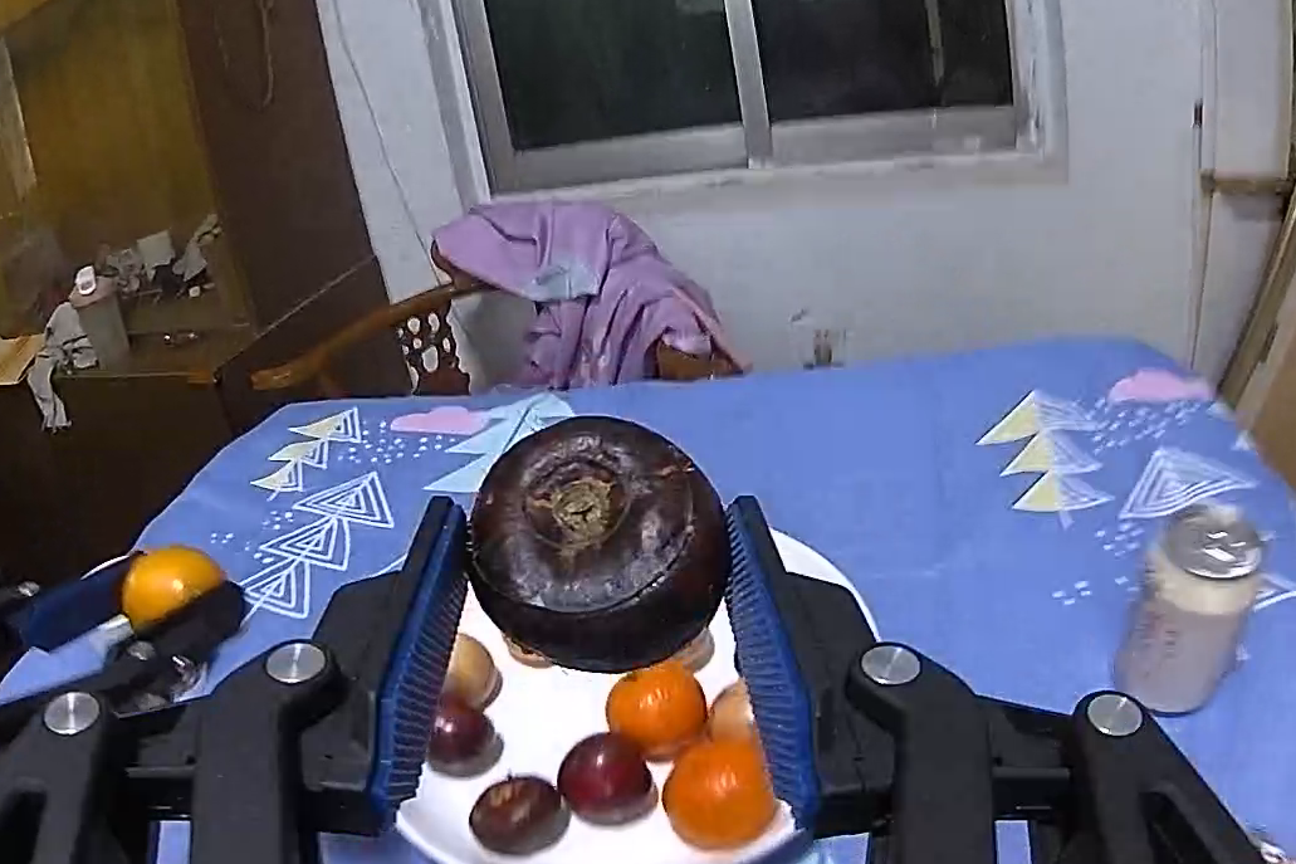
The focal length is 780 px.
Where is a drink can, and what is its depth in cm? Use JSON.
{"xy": [1203, 562], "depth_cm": 24.4}
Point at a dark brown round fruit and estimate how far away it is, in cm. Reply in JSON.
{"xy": [595, 556], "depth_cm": 10.9}
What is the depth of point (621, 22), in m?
1.440
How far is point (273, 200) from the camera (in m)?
1.278
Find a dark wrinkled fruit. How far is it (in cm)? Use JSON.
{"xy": [518, 818], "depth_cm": 27.2}
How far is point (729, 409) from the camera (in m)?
0.603
